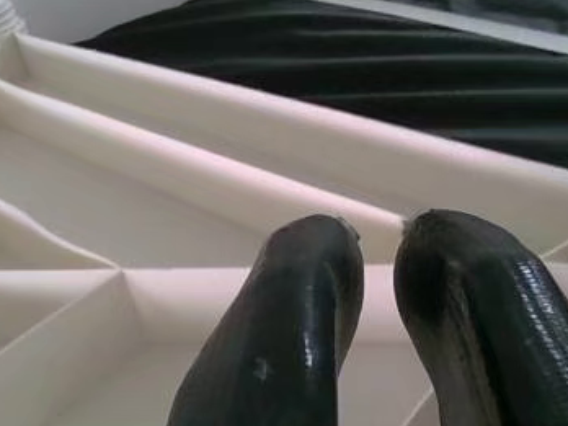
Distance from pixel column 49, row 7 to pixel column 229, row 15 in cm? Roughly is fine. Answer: Approx. 14 cm
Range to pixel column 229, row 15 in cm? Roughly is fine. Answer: Approx. 52 cm
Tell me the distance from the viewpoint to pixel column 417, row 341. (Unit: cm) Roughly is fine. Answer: Approx. 9 cm
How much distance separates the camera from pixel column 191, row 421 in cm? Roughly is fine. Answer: Approx. 6 cm
